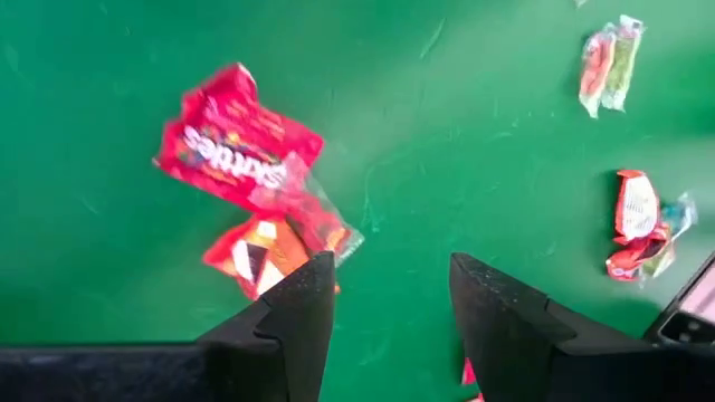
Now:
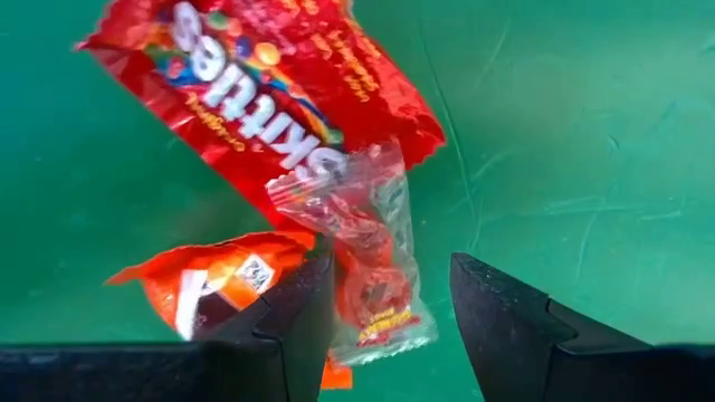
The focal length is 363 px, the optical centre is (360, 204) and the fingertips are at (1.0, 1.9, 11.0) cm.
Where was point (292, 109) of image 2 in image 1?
[252, 154]
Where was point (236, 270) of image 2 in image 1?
[258, 232]
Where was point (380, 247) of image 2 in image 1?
[313, 203]
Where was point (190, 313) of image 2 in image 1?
[245, 260]
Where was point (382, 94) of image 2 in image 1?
[288, 133]
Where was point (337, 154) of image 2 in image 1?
[279, 167]
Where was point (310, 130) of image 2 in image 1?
[262, 160]
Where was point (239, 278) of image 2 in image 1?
[263, 235]
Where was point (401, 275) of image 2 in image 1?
[329, 213]
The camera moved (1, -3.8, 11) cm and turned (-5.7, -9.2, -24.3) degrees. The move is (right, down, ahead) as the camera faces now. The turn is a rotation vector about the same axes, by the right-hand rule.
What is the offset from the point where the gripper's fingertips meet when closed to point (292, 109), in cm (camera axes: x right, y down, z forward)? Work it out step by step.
In image 1: (252, 154)
Lens distortion: small
With the camera's turn undone = (252, 154) rotated by (5.7, 9.2, 24.3) degrees = (347, 91)
Disparity in x = 347 - 292 = 55 px
Pixels from centre = 347 - 360 = -13 px
Depth = (focal length · move right - pixels from centre · move ahead) / disparity = (363 · 1 - (-13) · 11) / 55 = (363 - (-143)) / 55 = 506 / 55 = 9.2 cm
Right of the camera = (x - centre x) · depth / focal length = (292 - 360) · 9.2 / 363 = -1.7 cm
Down from the camera = (y - centre y) · depth / focal length = (109 - 204) · 9.2 / 363 = -2.4 cm
From the fingertips = (right, down, depth) - fingertips = (-1.7, -2.4, 9.2) - (1.0, 1.9, 11.0) = (-2.7, -4.3, -1.8) cm
Is that point where the fingertips would close? no
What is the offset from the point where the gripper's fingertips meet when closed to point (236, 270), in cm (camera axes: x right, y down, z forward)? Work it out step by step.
In image 1: (258, 232)
Lens distortion: small
With the camera's turn undone = (258, 232) rotated by (5.7, 9.2, 24.3) degrees = (322, 165)
Disparity in y = 165 - 270 = -105 px
Pixels from centre = 165 - 204 = -39 px
Depth = (focal length · move down - pixels from centre · move ahead) / disparity = (363 · (-3.8) - (-39) · 11) / (-105) = (-1379.4 - (-429)) / (-105) = -950.4 / (-105) = 9.1 cm
Right of the camera = (x - centre x) · depth / focal length = (236 - 360) · 9.1 / 363 = -3.1 cm
Down from the camera = (y - centre y) · depth / focal length = (270 - 204) · 9.1 / 363 = 1.7 cm
From the fingertips = (right, down, depth) - fingertips = (-3.1, 1.7, 9.1) - (1.0, 1.9, 11.0) = (-4.1, -0.2, -1.9) cm
Is that point where the fingertips would close? maybe
